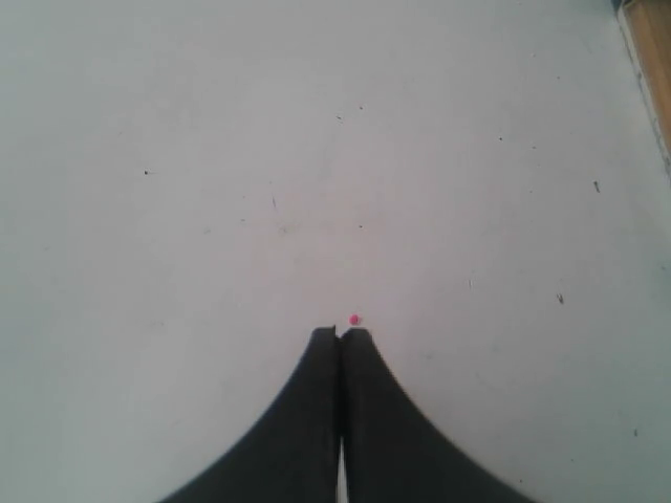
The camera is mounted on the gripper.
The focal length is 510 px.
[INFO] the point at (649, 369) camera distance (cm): 21.3
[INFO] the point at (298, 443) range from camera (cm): 7.2
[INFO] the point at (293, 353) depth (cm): 20.2
